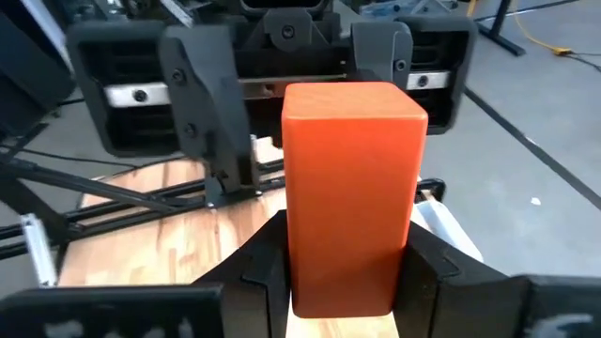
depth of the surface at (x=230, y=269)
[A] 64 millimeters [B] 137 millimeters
A
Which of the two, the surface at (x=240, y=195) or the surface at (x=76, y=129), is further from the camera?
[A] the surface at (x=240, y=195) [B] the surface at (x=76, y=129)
B
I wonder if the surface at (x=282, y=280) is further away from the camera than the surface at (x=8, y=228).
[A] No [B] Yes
A
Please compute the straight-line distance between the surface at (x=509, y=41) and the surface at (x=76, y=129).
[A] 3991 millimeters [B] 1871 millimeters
A
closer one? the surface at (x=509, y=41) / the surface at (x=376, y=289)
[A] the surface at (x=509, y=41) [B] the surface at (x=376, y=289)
B
